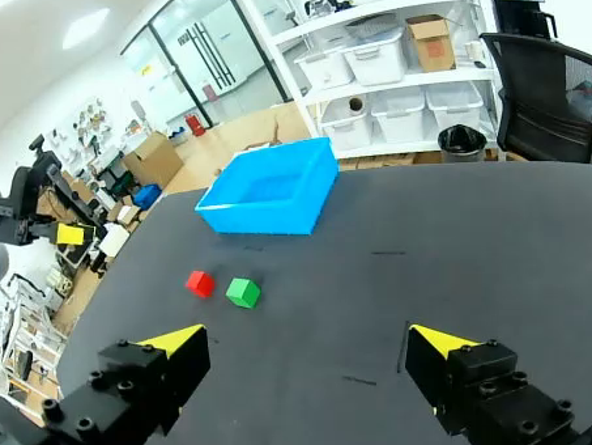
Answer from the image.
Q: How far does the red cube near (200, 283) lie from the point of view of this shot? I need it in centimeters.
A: 41.2 centimeters
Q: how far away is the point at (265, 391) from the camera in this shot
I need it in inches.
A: 10.6 inches
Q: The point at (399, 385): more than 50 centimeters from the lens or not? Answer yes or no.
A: No
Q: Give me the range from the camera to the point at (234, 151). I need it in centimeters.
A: 276.6 centimeters
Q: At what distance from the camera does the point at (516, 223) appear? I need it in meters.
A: 0.264 meters
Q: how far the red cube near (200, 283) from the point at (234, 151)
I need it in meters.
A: 2.545 meters
